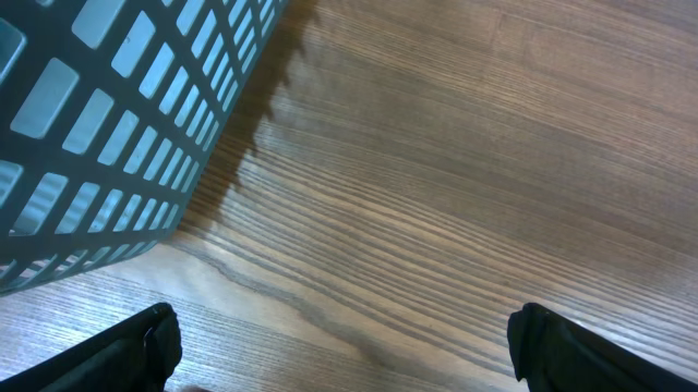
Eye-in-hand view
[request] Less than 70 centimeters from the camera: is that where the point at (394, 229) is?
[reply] yes
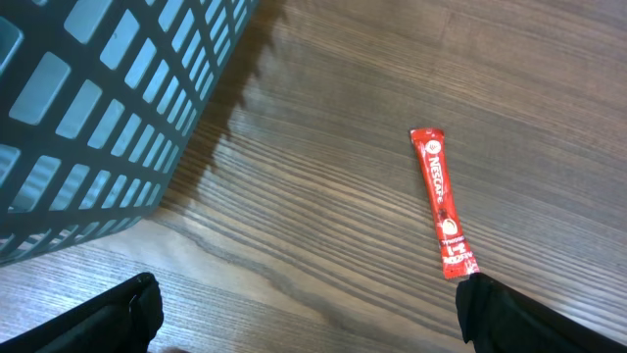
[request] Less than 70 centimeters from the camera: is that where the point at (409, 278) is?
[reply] yes
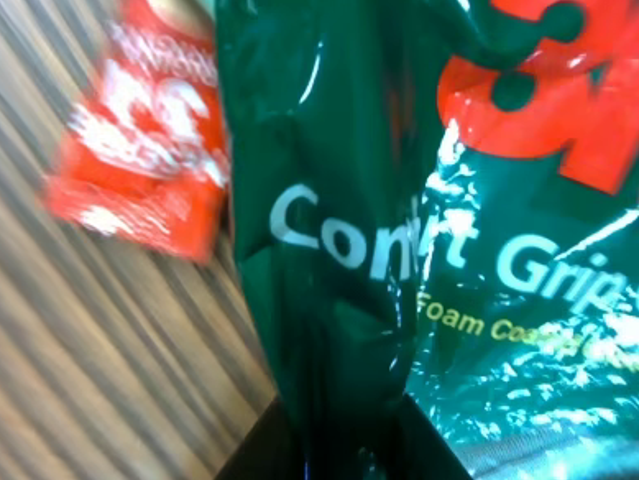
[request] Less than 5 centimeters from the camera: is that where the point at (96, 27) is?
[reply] no
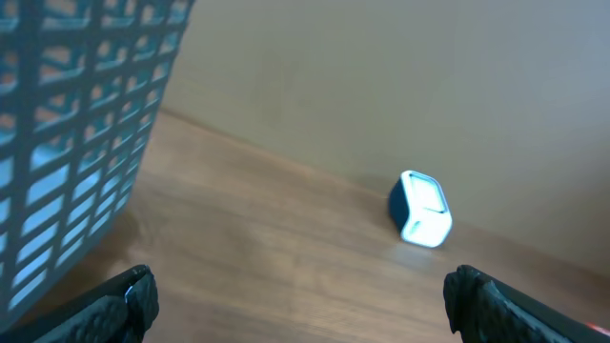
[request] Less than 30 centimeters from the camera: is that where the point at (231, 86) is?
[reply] no
